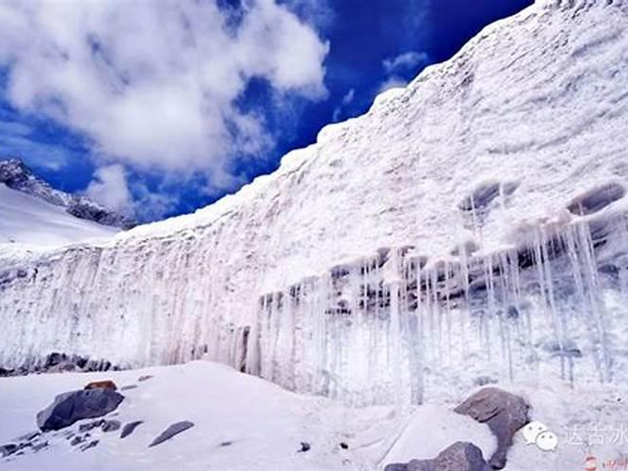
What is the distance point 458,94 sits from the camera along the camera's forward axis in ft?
41.7

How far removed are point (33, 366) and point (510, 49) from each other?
23.4 metres

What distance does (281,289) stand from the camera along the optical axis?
50.6 feet

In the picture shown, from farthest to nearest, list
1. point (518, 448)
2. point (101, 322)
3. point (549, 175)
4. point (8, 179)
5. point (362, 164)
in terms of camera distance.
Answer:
point (8, 179) → point (101, 322) → point (362, 164) → point (549, 175) → point (518, 448)

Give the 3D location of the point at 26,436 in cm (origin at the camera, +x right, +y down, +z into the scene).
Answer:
(-740, 519, 1289)

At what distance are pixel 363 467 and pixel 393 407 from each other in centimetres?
207

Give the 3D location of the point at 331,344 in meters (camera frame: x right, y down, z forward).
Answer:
(0.49, 2.94, 13.34)

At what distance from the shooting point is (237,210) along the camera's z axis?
19.1 metres

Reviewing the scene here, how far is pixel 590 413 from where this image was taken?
25.8 feet

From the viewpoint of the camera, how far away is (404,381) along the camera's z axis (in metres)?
11.3

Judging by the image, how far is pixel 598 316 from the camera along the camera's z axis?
8478mm

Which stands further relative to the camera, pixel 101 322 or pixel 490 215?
pixel 101 322

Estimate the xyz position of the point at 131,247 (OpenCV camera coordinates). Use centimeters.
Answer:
(-822, 53, 2239)

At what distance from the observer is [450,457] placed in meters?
7.73

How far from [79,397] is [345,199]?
30.3 feet

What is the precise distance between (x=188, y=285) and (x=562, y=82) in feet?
47.5

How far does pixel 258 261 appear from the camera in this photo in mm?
17062

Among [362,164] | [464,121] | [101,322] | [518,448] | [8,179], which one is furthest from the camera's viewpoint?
[8,179]

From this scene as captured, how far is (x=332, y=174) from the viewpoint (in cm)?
1559

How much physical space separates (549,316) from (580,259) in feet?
3.95

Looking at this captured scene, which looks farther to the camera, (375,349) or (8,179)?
(8,179)

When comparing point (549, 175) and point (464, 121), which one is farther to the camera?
point (464, 121)

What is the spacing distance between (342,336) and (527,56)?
8.23m
